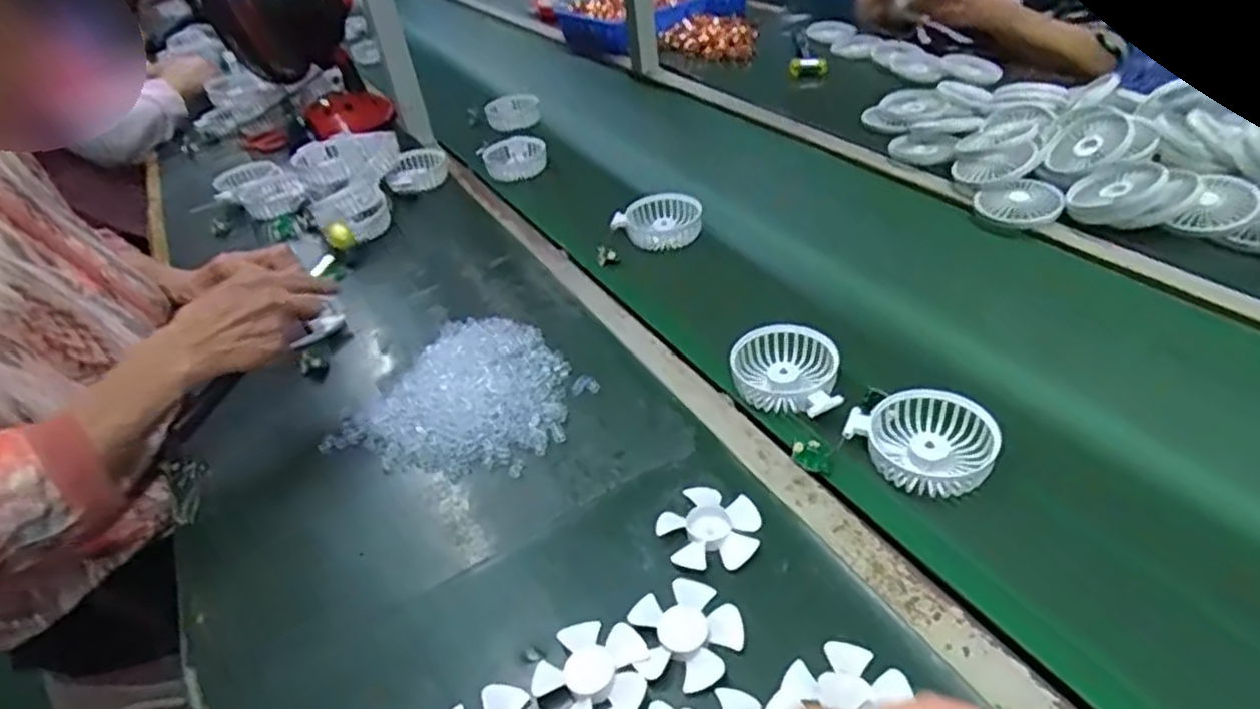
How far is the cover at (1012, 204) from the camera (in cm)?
83.0
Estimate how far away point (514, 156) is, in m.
1.106
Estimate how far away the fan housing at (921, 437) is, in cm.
56.9
